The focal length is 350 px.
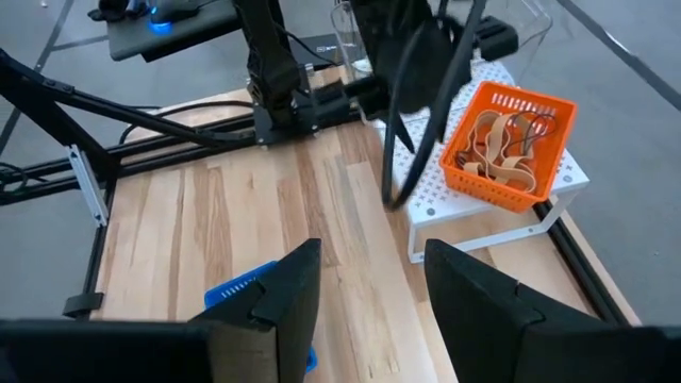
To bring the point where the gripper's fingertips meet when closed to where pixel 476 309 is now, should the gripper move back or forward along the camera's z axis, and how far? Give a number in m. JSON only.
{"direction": "back", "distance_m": 0.036}

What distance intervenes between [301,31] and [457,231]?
6.821 feet

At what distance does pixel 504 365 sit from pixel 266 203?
580mm

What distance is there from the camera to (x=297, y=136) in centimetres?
68.6

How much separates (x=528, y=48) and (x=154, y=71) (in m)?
2.456

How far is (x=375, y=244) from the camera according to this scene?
551 millimetres

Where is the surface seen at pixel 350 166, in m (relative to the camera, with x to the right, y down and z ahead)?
(0.016, -0.051, 0.641)

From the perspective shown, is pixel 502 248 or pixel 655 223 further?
pixel 655 223

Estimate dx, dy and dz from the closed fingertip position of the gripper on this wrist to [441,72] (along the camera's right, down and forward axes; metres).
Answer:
(0.063, -0.108, 0.145)

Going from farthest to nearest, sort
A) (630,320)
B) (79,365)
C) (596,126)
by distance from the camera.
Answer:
(596,126) → (630,320) → (79,365)

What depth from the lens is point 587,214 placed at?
4.788ft

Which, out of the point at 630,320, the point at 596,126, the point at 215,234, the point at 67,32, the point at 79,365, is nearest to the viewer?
the point at 79,365

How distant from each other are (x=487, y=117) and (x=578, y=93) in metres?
1.817

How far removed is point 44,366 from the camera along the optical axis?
0.036m

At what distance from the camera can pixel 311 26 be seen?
7.451ft

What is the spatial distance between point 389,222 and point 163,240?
393 mm

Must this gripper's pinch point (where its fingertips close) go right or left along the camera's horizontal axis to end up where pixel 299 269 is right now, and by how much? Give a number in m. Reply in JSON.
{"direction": "left", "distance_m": 0.020}

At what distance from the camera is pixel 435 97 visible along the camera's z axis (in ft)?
0.874

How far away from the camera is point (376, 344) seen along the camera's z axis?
47.1 centimetres

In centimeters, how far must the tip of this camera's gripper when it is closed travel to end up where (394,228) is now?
46.0

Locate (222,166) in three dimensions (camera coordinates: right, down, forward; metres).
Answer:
(-0.234, -0.055, 0.679)

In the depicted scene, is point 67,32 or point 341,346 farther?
point 67,32

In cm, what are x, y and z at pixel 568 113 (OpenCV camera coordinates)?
(27.2, -9.7, 41.2)

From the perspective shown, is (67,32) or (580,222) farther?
(67,32)

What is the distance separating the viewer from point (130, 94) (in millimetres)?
2205

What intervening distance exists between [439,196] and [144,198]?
551 millimetres

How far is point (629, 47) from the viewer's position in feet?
6.513
